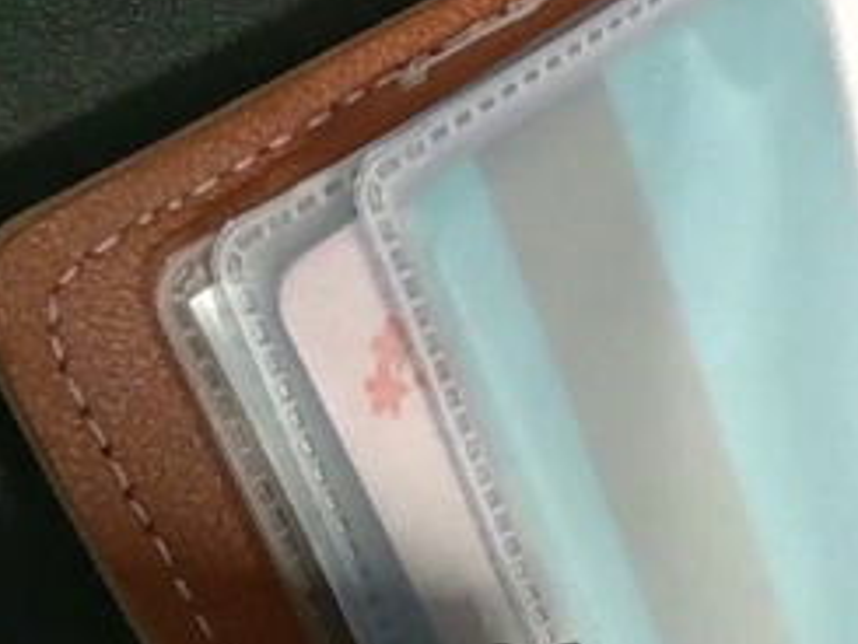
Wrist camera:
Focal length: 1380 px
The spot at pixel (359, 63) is 0.0 centimeters above the table.
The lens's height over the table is 8.0 centimeters.
